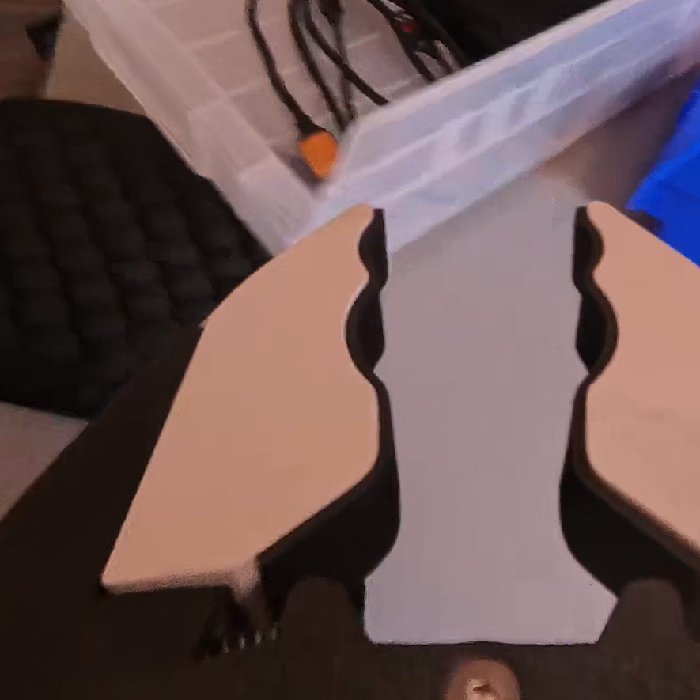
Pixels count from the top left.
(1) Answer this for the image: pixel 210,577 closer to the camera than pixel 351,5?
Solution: yep
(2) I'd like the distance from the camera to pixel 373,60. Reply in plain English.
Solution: The z-distance from the camera to pixel 373,60 is 32.4cm.
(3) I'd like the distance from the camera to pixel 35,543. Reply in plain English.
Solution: The range from the camera to pixel 35,543 is 7.7cm.
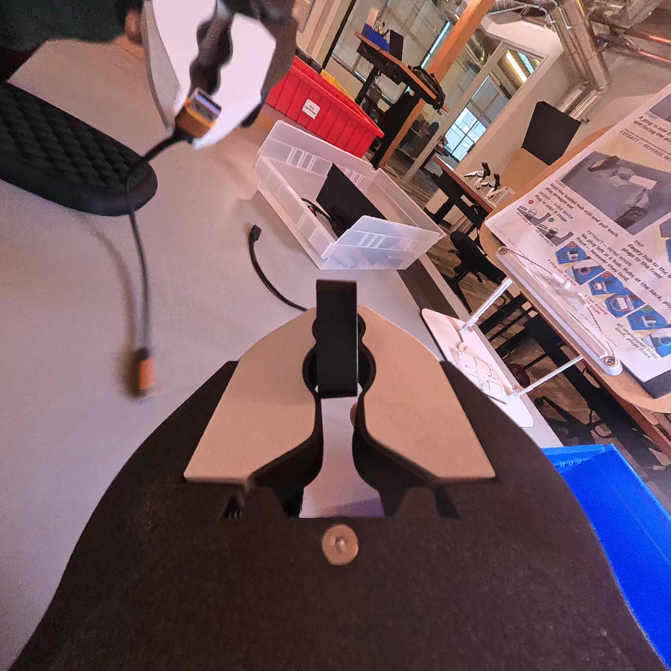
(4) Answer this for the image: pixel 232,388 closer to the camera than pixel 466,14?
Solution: yep
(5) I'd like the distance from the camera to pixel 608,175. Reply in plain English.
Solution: The z-distance from the camera to pixel 608,175 is 39.2cm.
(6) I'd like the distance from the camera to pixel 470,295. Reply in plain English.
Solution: The range from the camera to pixel 470,295 is 351.4cm.
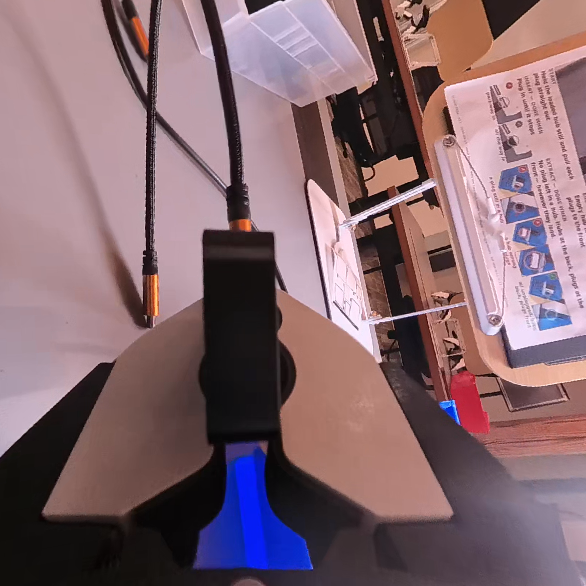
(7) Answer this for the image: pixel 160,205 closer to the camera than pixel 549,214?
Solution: yep
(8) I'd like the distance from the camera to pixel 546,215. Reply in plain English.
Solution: The z-distance from the camera to pixel 546,215 is 45.2cm.
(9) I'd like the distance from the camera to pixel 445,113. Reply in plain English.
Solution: The range from the camera to pixel 445,113 is 47.3cm.
